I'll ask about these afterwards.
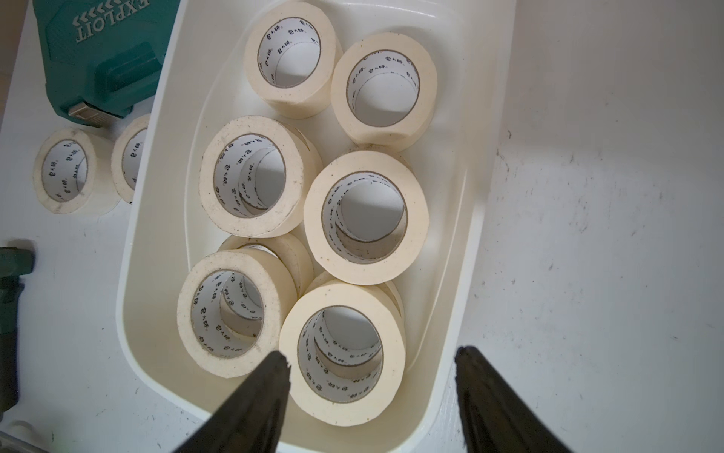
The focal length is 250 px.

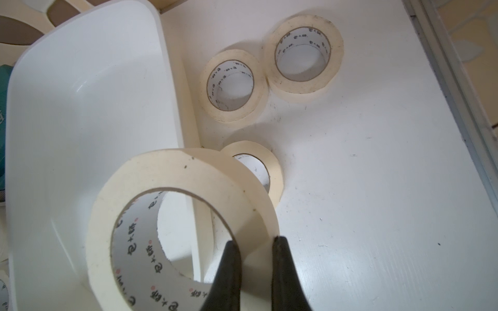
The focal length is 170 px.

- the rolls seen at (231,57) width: 5 in
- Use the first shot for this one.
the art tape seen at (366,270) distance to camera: 9 in
